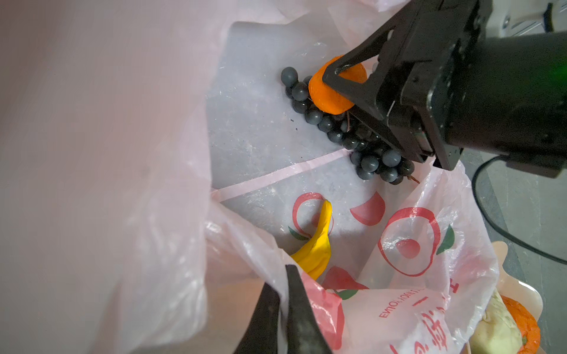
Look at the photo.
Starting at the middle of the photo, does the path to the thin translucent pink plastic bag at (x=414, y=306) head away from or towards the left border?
away from

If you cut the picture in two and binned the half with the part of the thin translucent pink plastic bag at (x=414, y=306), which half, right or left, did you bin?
right

